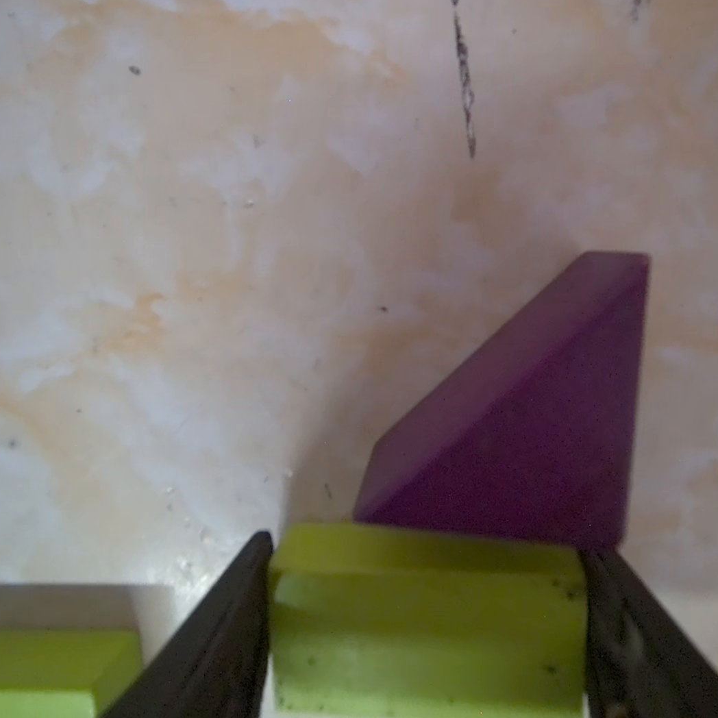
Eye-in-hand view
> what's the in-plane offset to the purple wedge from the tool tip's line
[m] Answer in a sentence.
Move the gripper 0.017 m right and 0.042 m up.
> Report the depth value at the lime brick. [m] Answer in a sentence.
The camera is 0.086 m from the lime brick.
